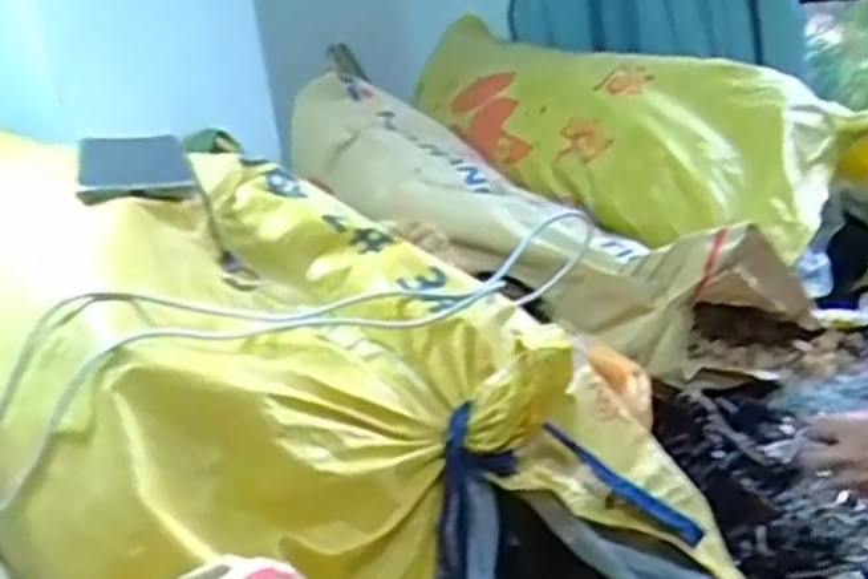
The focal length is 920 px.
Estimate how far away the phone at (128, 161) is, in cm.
69.7
